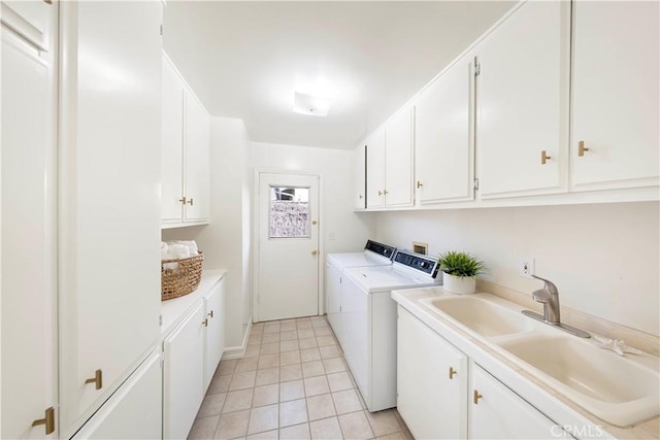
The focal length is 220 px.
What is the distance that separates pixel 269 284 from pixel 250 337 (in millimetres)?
636

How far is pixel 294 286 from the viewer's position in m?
3.01

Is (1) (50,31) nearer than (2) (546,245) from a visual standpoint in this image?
Yes

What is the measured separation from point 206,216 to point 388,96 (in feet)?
6.12

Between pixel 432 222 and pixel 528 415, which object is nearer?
pixel 528 415

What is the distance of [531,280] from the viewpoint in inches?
49.4

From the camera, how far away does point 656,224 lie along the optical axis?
843 millimetres

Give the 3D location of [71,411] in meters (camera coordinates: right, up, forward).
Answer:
(-0.66, -0.49, 0.57)

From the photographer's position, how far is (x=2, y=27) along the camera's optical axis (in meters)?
0.43

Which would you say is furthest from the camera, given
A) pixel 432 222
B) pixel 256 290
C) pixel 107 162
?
pixel 256 290

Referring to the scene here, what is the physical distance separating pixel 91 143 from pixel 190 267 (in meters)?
1.10

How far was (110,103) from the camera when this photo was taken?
0.68 m

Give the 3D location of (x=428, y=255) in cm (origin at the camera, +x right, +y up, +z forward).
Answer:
(91, -32, 206)

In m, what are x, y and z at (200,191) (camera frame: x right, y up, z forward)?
(-1.10, 0.24, 1.89)

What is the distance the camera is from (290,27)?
110 centimetres

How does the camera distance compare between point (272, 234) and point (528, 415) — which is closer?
point (528, 415)

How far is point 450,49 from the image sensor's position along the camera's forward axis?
1241 millimetres

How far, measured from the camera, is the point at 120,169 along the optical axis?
723mm

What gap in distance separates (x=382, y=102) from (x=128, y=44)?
5.14 feet

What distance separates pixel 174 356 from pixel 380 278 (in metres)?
1.37

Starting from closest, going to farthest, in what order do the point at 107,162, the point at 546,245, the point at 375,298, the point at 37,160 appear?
the point at 37,160, the point at 107,162, the point at 546,245, the point at 375,298

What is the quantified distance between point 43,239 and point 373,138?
2380 mm

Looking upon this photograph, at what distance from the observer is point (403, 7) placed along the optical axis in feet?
3.27
